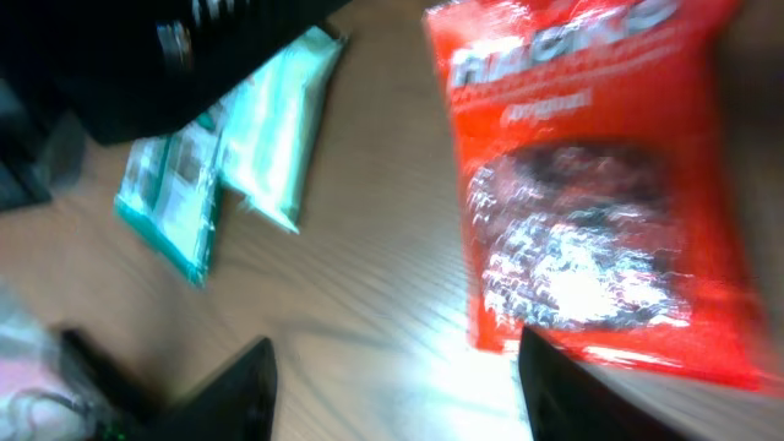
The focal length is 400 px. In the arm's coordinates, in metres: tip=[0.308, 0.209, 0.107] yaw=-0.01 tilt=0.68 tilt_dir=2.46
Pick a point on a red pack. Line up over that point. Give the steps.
Red pack: at (621, 118)
Spot straight below the gripper: (518, 285)
Error right in the picture ≈ 0.043 m
Error up in the picture ≈ 0.073 m
Picture right, in the arm's axes = (cos(yaw), sin(yaw)) = (cos(-0.01), sin(-0.01)) = (1.000, -0.010)
Picture up, in the arm's axes = (-sin(yaw), cos(yaw)) = (0.010, 1.000)
Move = error right × picture right + error up × picture up = 0.043 × (1.000, -0.010) + 0.073 × (0.010, 1.000) = (0.044, 0.073) m
Goal = tip + move = (0.308, 0.209) + (0.044, 0.073) = (0.352, 0.282) m
Distance to move = √(0.044² + 0.073²) = 0.085 m
Lined up before moving (within 0.02 m)? 0.085 ≥ 0.02, so no
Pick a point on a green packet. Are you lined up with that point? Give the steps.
Green packet: at (167, 201)
Spot straight below the gripper: (518, 285)
Error right in the picture ≈ -0.285 m
Error up in the picture ≈ 0.042 m
Picture right, in the arm's axes = (cos(yaw), sin(yaw)) = (cos(-0.01), sin(-0.01)) = (1.000, -0.010)
Picture up, in the arm's axes = (-sin(yaw), cos(yaw)) = (0.010, 1.000)
Move = error right × picture right + error up × picture up = -0.285 × (1.000, -0.010) + 0.042 × (0.010, 1.000) = (-0.285, 0.045) m
Goal = tip + move = (0.308, 0.209) + (-0.285, 0.045) = (0.023, 0.254) m
Distance to move = √((-0.285)² + 0.045²) = 0.289 m
Lined up (within 0.02 m)? 0.289 ≥ 0.02, so no
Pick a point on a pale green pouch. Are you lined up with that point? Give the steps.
Pale green pouch: at (267, 139)
Spot straight below the gripper: (518, 285)
Error right in the picture ≈ -0.150 m
Error up in the picture ≈ 0.081 m
Picture right, in the arm's axes = (cos(yaw), sin(yaw)) = (cos(-0.01), sin(-0.01)) = (1.000, -0.010)
Picture up, in the arm's axes = (-sin(yaw), cos(yaw)) = (0.010, 1.000)
Move = error right × picture right + error up × picture up = -0.150 × (1.000, -0.010) + 0.081 × (0.010, 1.000) = (-0.149, 0.083) m
Goal = tip + move = (0.308, 0.209) + (-0.149, 0.083) = (0.159, 0.292) m
Distance to move = √((-0.149)² + 0.083²) = 0.171 m
Lined up (within 0.02 m)? 0.171 ≥ 0.02, so no
